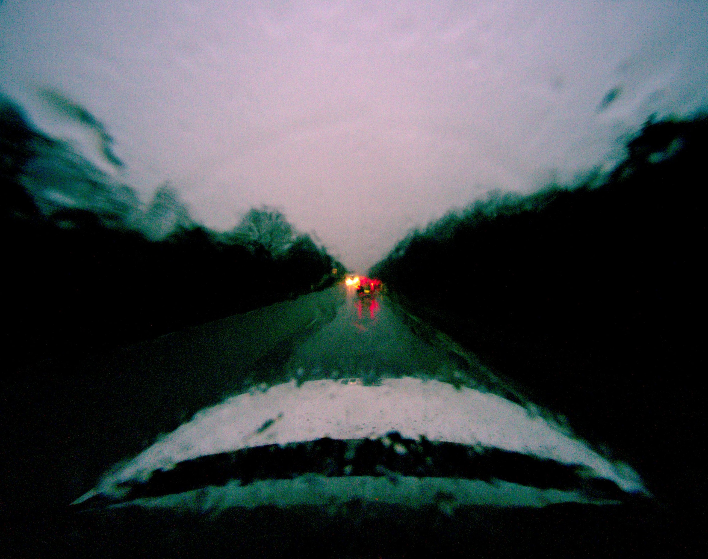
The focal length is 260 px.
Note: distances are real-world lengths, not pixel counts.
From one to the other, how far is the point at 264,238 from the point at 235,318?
25656 mm

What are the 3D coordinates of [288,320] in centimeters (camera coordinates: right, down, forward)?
(-269, 162, 1011)

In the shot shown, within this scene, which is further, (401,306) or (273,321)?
(401,306)

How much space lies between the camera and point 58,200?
412 inches

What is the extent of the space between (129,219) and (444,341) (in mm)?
14401

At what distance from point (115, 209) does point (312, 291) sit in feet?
78.9

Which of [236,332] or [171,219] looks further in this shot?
[171,219]

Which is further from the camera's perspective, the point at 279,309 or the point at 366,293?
the point at 366,293

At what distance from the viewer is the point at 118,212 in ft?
37.3

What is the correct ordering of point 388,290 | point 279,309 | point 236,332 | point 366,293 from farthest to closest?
point 388,290 → point 366,293 → point 279,309 → point 236,332

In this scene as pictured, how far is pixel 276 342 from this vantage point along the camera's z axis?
6.69m

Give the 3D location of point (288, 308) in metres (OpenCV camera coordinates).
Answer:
(-3.81, 1.61, 14.26)

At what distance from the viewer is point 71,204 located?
1025 centimetres

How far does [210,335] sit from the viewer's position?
7712mm

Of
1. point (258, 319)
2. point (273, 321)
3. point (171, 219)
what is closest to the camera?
point (273, 321)

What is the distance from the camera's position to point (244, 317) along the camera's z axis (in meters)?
10.9

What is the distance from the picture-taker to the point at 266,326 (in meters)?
9.02

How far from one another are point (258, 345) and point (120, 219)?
1088 cm

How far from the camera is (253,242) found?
28.3 meters

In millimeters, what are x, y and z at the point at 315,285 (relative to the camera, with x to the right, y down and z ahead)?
(-5784, 1039, 34881)

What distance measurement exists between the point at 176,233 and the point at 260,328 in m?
10.8

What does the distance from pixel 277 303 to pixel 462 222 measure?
1884 cm

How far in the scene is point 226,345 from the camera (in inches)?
248
